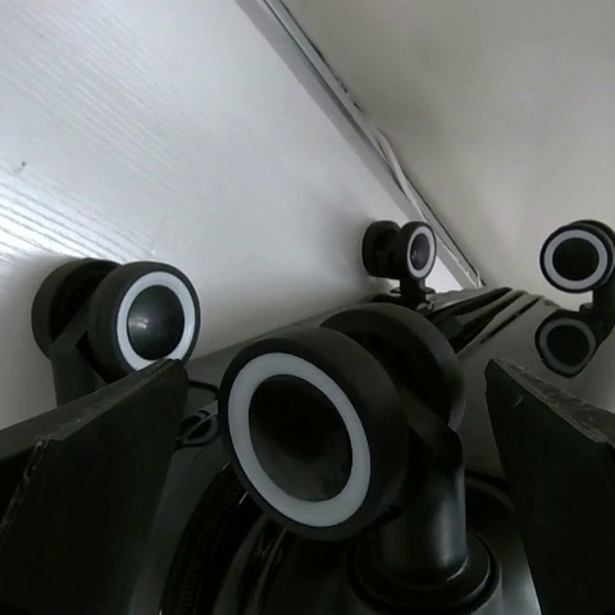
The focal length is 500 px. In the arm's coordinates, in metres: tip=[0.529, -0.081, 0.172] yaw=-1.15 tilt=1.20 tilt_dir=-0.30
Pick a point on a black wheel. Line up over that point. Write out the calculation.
Black wheel: at (144, 308)
Where the gripper would land: (115, 340)
Gap right in the picture ≈ 0.016 m
Gap up in the picture ≈ 0.012 m
Picture right, in the arm's axes = (cos(yaw), sin(yaw)) = (cos(-1.15), sin(-1.15)) = (0.408, -0.913)
Picture up, in the arm's axes = (-sin(yaw), cos(yaw)) = (0.913, 0.408)
Move = gap right × picture right + gap up × picture up = 0.016 × (0.408, -0.913) + 0.012 × (0.913, 0.408) = (0.017, -0.010) m
Target = tip + move = (0.529, -0.081) + (0.017, -0.010) = (0.546, -0.091) m
Distance to move = √(0.017² + (-0.010)²) = 0.01972 m
Lined up to begin with (within 0.02 m)? 0.01972 < 0.02, so yes
